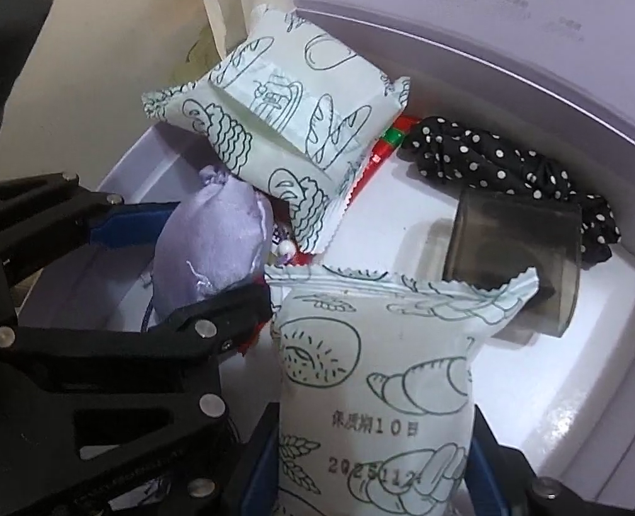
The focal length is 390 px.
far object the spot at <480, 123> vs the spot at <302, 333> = the spot at <480, 123>
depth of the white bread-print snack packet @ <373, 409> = 8.5 centimeters
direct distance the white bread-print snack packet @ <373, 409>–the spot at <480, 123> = 12.9 centimeters
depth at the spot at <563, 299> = 10.7 centimeters
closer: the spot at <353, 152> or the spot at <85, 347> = the spot at <85, 347>
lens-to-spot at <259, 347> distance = 15.8 centimeters
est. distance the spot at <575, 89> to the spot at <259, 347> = 16.0 centimeters
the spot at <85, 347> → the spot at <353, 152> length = 11.7 centimeters
